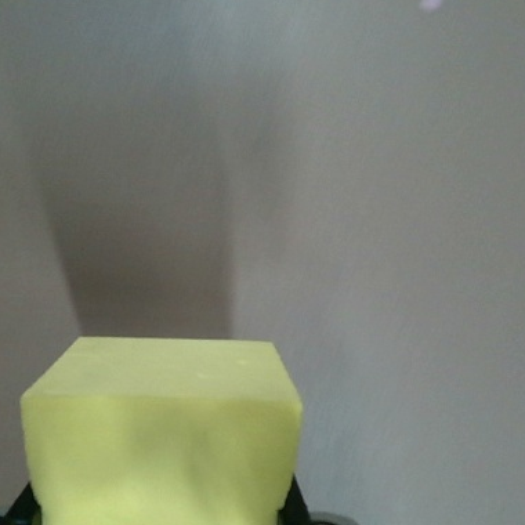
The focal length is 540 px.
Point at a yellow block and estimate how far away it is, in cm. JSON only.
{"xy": [162, 441], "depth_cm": 11.9}
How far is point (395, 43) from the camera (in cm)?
20.7
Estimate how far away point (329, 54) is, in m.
0.21
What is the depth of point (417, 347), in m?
0.24
